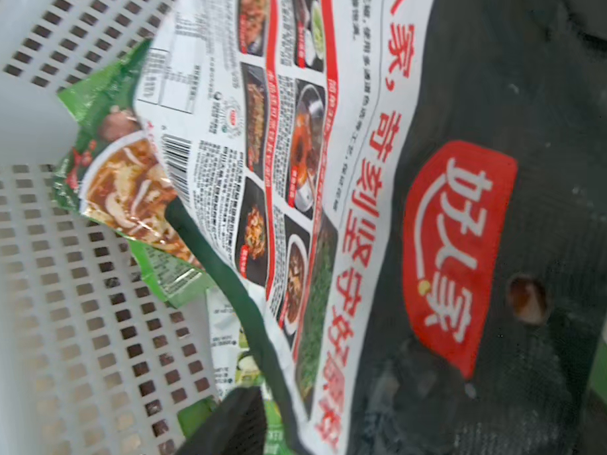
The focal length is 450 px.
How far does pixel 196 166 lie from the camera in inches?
8.81

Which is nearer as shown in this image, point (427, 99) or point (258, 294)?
point (427, 99)

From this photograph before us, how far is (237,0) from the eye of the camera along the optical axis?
0.19 meters

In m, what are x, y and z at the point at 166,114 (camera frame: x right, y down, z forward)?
(-0.065, -0.055, 0.239)

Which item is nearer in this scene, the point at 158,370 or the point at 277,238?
the point at 277,238

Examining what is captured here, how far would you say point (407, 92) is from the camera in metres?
0.10

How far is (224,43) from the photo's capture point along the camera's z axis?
20.0cm

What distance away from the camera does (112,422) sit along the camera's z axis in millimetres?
271

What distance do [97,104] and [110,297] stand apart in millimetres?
112

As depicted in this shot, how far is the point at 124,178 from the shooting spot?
0.30 m

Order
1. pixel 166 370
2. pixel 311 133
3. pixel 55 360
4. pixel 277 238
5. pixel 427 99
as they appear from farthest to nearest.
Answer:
pixel 166 370 → pixel 55 360 → pixel 277 238 → pixel 311 133 → pixel 427 99

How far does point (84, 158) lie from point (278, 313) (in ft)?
0.64

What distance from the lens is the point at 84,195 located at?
30.3cm

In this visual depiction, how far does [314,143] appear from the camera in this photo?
0.460 ft

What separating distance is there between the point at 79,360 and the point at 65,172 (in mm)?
105

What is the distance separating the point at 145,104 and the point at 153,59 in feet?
0.07

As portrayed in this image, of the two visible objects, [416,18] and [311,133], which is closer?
[416,18]

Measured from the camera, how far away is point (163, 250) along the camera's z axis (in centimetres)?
30.2

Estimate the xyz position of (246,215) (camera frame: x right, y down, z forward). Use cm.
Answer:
(-2.0, -0.6, 18.8)

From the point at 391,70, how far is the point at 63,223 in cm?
26.9

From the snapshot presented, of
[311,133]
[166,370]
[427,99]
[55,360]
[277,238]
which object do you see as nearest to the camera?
[427,99]

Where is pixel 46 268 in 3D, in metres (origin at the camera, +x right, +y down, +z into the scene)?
(-0.137, 0.018, 0.296)

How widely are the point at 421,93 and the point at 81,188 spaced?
259 millimetres
